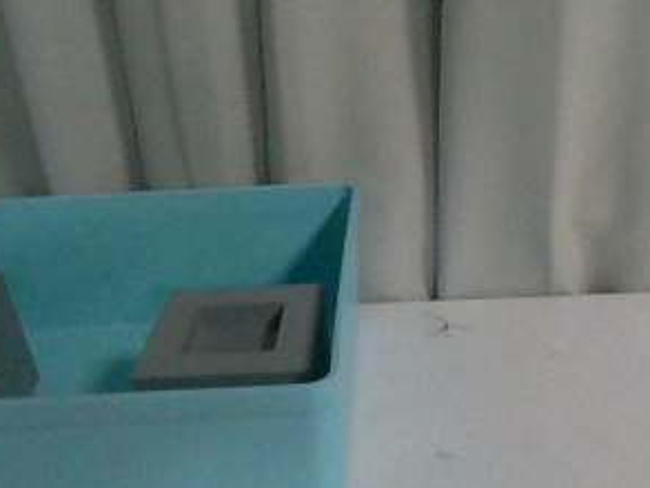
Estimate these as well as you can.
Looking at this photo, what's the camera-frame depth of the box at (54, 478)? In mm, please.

430 millimetres.

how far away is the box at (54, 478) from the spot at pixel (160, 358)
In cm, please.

7.8 centimetres.

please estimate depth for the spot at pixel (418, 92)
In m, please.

0.580 metres.

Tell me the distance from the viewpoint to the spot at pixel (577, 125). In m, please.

0.572 metres.

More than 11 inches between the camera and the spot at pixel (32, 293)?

Yes.

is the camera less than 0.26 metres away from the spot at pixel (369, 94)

No.

